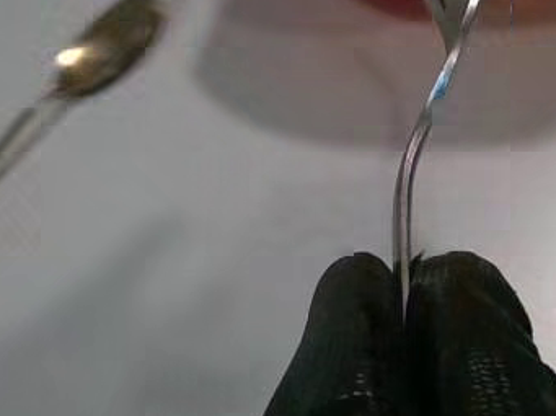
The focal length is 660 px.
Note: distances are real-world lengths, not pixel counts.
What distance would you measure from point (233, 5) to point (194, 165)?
0.09 m

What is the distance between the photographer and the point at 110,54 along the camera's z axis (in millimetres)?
284

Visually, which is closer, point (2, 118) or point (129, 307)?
point (129, 307)

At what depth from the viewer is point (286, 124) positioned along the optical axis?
224mm

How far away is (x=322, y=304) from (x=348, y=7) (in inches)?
7.39

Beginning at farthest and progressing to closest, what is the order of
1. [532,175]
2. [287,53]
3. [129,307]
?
[287,53], [129,307], [532,175]

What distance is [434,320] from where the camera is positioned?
0.08m

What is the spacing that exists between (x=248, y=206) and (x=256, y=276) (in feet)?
0.09

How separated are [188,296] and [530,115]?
4.39 inches

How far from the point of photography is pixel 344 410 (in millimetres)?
62

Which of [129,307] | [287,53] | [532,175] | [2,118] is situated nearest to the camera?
[532,175]

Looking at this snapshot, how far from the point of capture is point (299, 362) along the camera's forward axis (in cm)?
7.3

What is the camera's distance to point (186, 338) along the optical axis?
0.19 meters

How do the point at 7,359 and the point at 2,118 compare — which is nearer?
the point at 7,359

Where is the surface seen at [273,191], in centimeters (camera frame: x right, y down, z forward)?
(-0.1, -0.5, 20.7)

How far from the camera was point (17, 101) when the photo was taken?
1.020ft

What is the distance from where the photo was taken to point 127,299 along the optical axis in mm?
207

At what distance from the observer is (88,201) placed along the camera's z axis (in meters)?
0.24

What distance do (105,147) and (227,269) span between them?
0.09 m

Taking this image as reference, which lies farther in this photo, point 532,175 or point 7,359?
point 7,359

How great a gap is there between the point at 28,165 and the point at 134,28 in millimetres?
72

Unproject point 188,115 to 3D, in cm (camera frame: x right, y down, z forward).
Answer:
(-3.2, -3.4, 25.1)

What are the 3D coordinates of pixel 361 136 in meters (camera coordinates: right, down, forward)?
(0.026, -0.022, 0.205)
